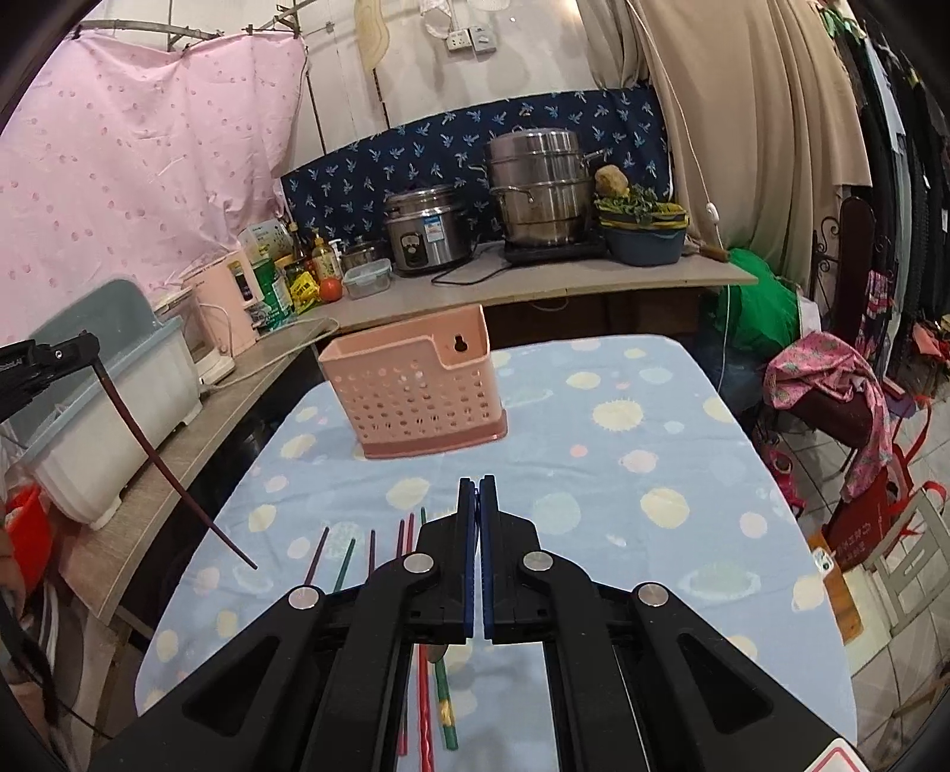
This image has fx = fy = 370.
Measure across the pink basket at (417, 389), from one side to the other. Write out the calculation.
Actual size ≈ 16.1 cm
Opposite edges: (398, 322), (427, 453)
Size in pixels = √((427 − 398)² + (453 − 322)²) = 134 px
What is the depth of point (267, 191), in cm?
106.0
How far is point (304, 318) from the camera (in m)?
0.990
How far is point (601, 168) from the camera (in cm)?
89.0
